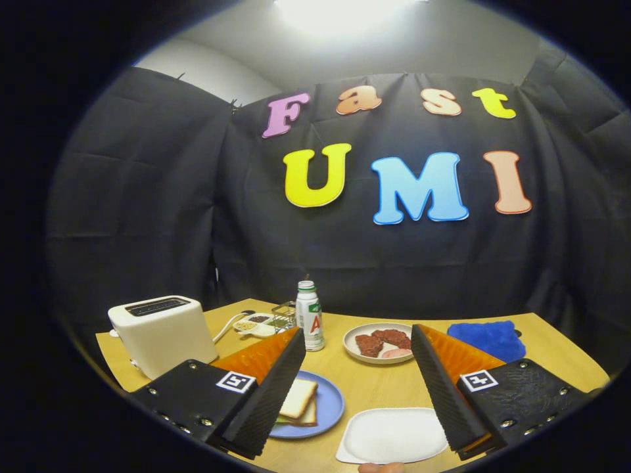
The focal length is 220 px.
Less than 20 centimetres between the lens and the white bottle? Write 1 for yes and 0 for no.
0
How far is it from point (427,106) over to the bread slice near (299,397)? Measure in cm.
Best guess: 119.6 centimetres.
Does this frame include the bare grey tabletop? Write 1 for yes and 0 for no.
0
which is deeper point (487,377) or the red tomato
I don't see any red tomato in this image.
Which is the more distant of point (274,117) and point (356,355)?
It would be point (274,117).
